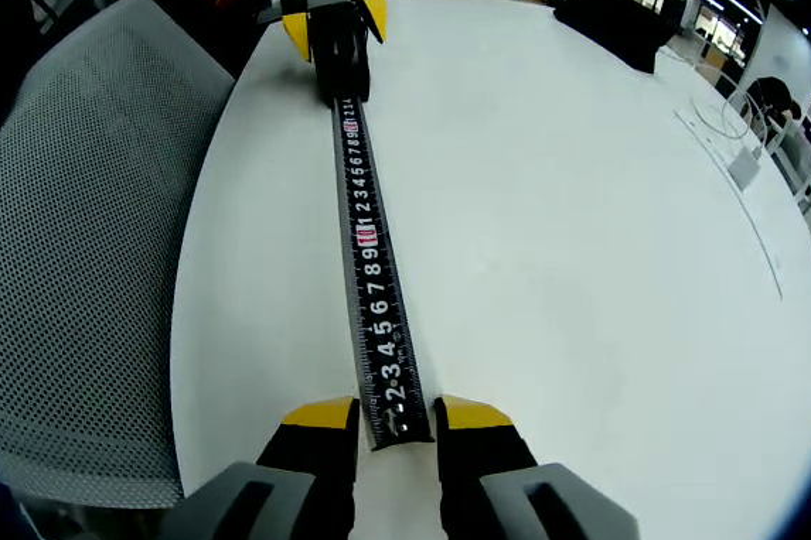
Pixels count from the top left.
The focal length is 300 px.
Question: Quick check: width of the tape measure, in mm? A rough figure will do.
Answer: Around 26mm, I'd say.

